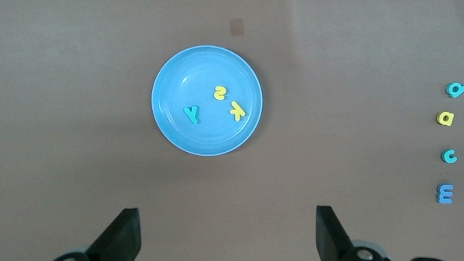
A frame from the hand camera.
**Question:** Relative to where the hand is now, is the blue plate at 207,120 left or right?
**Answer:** left

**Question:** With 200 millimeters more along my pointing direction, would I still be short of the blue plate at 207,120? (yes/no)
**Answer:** yes

